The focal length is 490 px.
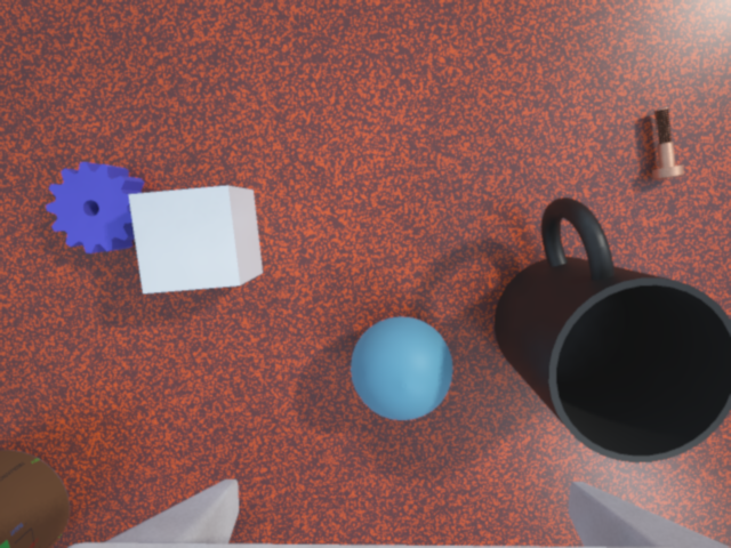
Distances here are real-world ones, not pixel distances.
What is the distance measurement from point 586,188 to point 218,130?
0.219 meters

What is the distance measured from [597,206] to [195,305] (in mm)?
249

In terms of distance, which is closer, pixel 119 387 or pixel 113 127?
pixel 113 127

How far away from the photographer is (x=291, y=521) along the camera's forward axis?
31.7 cm

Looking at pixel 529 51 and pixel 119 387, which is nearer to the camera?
pixel 529 51

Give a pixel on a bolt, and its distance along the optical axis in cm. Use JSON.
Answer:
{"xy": [665, 147], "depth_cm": 27.1}

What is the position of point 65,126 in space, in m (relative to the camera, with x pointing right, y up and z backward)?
(-0.177, 0.087, -0.287)

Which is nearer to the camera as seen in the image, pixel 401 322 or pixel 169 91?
pixel 401 322

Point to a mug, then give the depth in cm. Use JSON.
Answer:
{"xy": [619, 351], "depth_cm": 29.0}

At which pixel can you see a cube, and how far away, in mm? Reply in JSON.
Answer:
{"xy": [195, 238], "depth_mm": 243}

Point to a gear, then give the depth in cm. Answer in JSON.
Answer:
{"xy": [85, 208], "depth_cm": 27.2}

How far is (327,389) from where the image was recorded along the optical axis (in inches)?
11.99

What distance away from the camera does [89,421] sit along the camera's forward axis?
1.018 ft

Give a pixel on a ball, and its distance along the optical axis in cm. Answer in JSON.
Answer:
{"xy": [401, 368], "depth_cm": 24.4}

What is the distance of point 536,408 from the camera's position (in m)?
0.303

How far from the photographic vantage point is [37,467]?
0.995 feet

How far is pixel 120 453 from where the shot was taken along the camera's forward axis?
1.026 feet

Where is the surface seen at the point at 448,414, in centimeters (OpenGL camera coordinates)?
(5.2, -8.9, -30.5)

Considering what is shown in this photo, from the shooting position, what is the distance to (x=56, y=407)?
310 mm

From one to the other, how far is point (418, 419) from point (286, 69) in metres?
0.226

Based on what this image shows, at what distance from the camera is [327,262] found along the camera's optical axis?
0.965 feet

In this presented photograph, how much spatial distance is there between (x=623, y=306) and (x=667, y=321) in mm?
45
